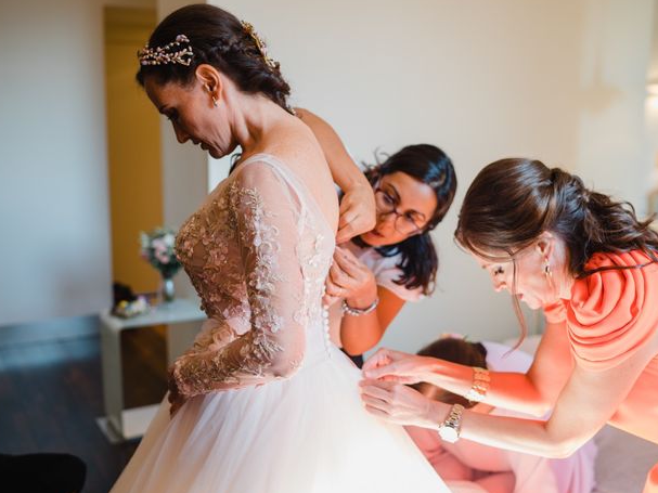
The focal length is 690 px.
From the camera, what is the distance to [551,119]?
3504mm

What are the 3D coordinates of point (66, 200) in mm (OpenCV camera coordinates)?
(-1785, -310, 4686)

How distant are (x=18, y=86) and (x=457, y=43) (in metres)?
2.92

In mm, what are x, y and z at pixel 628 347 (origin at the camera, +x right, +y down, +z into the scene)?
(462, 156, 1058)

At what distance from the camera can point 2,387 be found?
385 centimetres

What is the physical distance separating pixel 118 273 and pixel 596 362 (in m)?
5.32

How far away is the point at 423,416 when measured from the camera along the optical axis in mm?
1251

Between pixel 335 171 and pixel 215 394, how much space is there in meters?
0.58

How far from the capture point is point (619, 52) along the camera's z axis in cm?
367

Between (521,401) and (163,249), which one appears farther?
(163,249)

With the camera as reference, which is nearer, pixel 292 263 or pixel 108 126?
pixel 292 263

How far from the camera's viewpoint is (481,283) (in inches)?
137

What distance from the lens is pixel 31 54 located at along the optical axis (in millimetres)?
4481

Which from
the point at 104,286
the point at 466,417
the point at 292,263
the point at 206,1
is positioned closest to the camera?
the point at 292,263

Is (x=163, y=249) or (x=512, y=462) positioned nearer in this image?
(x=512, y=462)

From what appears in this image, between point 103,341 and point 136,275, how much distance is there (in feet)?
8.92

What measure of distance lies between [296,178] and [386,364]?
488 mm

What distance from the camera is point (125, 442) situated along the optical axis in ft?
10.5

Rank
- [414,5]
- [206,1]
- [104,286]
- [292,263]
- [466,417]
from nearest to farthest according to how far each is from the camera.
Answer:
[292,263] → [466,417] → [206,1] → [414,5] → [104,286]

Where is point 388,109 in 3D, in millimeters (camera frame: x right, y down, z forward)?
(262, -600, 3019)

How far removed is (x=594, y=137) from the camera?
12.1 feet

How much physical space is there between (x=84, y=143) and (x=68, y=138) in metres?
0.10

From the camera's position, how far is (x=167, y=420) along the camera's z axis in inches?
56.2
